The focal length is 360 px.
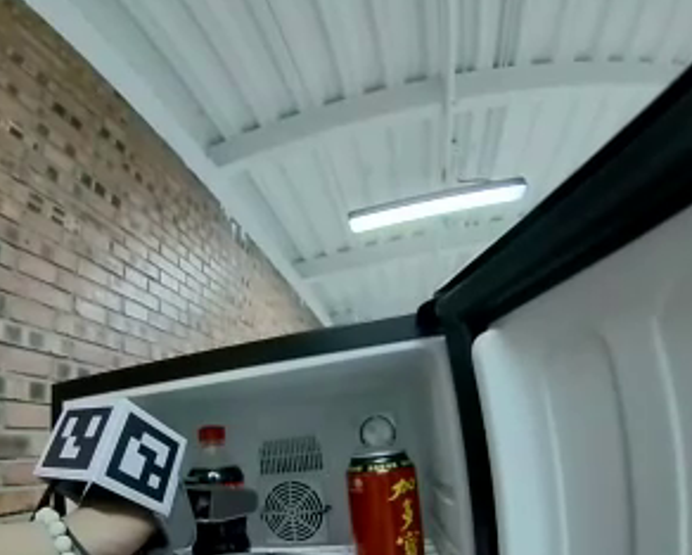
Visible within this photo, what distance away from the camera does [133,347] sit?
0.937m

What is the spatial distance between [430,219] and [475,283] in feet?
9.845

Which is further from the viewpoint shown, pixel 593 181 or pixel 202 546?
pixel 202 546

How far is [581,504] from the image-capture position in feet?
0.408

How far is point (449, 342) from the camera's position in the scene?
22.8 cm

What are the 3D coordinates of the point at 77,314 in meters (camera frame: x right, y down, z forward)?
(-0.678, 0.057, 0.761)

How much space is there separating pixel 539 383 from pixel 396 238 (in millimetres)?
3162

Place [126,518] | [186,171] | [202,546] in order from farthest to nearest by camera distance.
[186,171], [202,546], [126,518]

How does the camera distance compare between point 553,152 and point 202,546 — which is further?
point 553,152

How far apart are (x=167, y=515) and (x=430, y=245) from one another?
10.502ft

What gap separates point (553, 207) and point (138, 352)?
1.100m

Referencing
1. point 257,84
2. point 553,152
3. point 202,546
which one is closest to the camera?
point 202,546

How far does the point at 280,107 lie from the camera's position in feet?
6.236

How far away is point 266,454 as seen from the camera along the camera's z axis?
0.428m

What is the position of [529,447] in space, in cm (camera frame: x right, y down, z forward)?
(9.1, 7.5, 15.3)

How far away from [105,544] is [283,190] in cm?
244.2

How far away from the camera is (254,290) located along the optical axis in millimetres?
2035

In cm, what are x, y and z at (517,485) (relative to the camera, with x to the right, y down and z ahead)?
(8.6, 9.2, 14.6)

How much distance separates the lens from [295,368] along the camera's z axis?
26.8 cm

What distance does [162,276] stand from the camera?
1184 mm

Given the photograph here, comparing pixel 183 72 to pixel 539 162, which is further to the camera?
pixel 539 162

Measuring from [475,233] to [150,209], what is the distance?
2.723 m

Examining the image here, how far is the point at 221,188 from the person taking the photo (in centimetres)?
187.1
